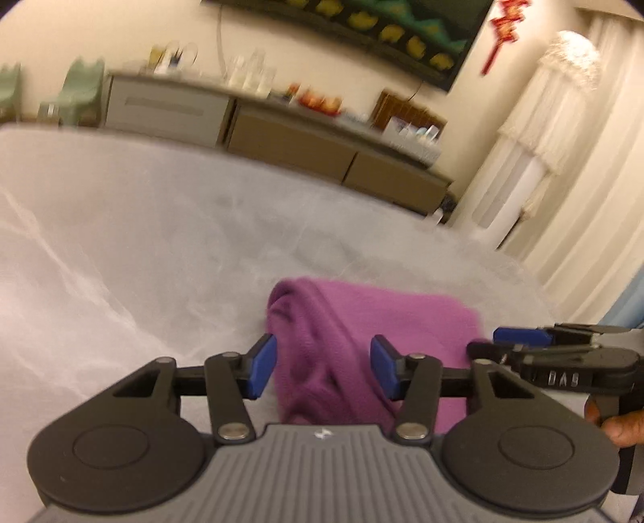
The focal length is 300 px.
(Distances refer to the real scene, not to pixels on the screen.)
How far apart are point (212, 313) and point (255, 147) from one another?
1171mm

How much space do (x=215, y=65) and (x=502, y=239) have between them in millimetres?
2064

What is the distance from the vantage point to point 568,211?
133.2cm

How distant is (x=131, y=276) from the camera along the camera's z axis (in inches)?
6.43

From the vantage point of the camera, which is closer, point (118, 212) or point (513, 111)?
point (118, 212)

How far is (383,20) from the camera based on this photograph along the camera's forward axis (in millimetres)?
1074

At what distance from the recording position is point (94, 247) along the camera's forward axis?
0.164 m

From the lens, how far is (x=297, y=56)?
49.35 inches

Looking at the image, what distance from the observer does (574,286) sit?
127.8 centimetres

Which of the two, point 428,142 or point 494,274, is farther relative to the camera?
point 428,142

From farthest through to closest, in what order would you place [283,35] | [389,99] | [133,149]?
1. [389,99]
2. [283,35]
3. [133,149]

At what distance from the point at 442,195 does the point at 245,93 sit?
1129mm

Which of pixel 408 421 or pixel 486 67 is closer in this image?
pixel 408 421

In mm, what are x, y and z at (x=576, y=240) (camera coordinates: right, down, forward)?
(1477, -161, 1280)

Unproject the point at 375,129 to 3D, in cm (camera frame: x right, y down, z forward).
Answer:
(24.3, -68.7, 135.1)

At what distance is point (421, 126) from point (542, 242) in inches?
41.78

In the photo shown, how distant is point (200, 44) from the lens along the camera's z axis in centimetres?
109.0

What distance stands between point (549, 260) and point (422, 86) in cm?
131.7

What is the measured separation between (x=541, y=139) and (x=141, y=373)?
74.44 inches

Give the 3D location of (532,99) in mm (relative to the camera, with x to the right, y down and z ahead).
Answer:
(1198, -979, 1198)

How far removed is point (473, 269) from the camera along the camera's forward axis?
386 mm

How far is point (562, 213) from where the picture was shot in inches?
53.87

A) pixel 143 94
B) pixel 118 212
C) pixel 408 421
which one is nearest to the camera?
pixel 408 421
